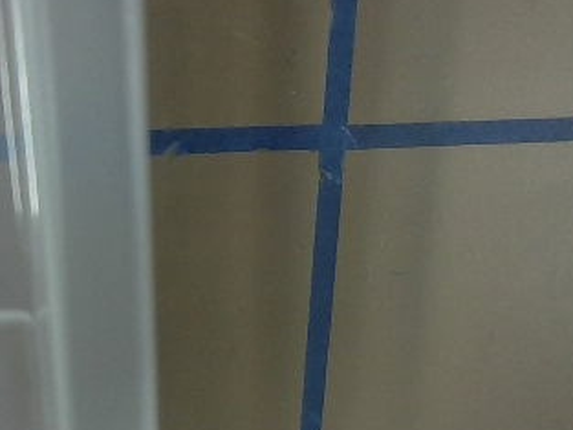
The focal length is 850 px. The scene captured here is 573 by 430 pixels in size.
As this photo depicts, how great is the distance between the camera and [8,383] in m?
0.334

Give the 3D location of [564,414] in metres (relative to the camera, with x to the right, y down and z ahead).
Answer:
(0.133, 0.095, 0.411)

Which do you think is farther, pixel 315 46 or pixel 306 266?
pixel 306 266

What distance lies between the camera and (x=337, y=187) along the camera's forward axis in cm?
33.6

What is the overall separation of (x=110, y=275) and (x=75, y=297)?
1.6 centimetres

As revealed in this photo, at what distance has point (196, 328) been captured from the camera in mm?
345

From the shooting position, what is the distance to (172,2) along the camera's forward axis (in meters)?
0.293

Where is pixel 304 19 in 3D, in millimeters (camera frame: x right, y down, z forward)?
(6, -70, 307)

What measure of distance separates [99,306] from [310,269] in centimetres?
8.5

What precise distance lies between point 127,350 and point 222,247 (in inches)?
2.28

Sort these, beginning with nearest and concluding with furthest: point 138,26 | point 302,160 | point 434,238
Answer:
point 138,26, point 302,160, point 434,238

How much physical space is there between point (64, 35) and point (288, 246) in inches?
4.65

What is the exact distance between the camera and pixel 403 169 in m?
0.340

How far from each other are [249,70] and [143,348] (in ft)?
0.395

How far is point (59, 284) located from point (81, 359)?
0.035m

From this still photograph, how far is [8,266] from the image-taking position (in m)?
0.316

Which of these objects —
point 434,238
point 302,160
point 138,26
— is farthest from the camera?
point 434,238

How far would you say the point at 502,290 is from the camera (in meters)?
0.374

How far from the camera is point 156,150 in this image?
312mm

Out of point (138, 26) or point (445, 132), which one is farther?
point (445, 132)

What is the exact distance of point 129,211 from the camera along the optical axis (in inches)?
12.55

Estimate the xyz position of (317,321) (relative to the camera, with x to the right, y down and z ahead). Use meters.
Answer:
(0.013, 0.045, 0.358)

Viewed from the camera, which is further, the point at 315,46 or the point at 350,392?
the point at 350,392
